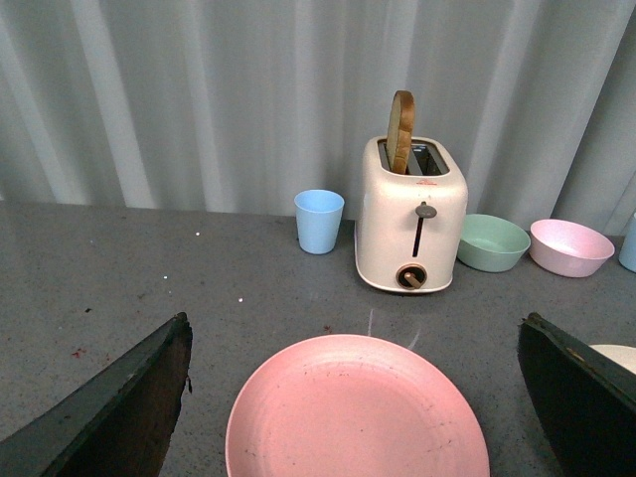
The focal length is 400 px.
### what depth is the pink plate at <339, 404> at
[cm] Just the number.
40.1

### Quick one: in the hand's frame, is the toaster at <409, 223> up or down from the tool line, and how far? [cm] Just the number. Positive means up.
-15.1

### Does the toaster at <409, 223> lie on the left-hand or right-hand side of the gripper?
right

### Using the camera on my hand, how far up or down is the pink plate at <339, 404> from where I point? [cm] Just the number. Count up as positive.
-27.2

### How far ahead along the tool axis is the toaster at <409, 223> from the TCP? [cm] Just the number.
35.6

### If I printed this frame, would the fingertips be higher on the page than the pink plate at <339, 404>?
yes

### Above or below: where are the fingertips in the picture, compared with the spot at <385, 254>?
below

